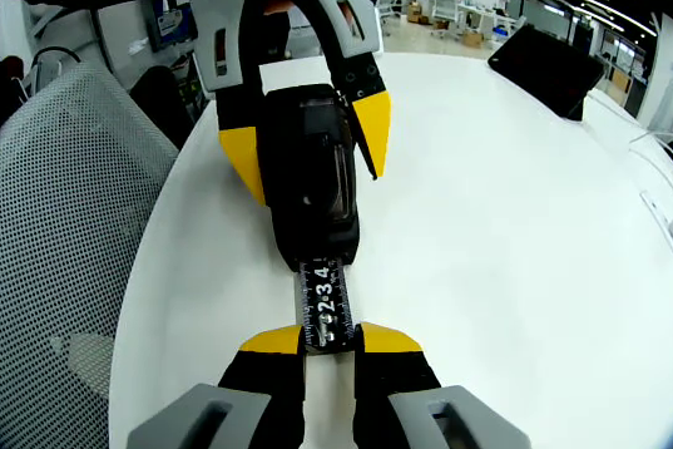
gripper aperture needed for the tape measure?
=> ~0.9 inches.
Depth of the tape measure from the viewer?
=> ~4.8 inches.
